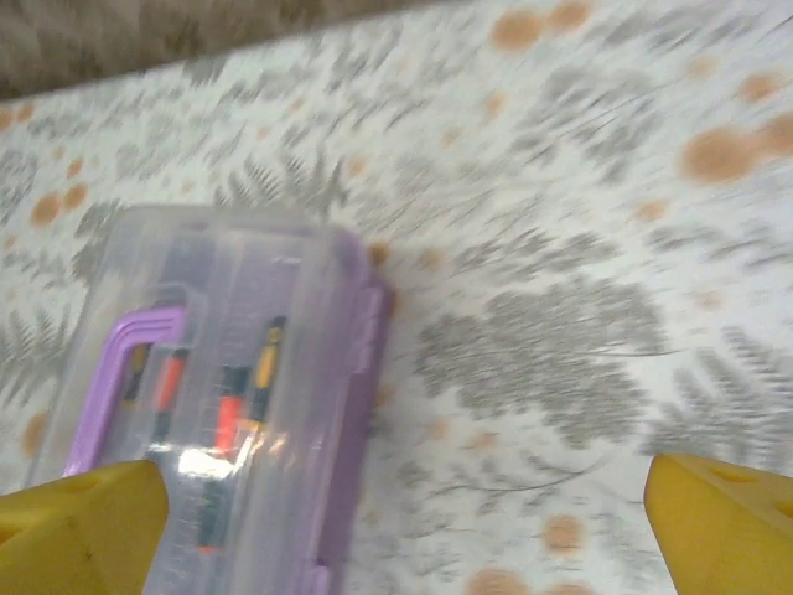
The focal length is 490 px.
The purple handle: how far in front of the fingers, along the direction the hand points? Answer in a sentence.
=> The approach depth from the fingertips to the purple handle is about 16 cm.
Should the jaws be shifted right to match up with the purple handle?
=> nope
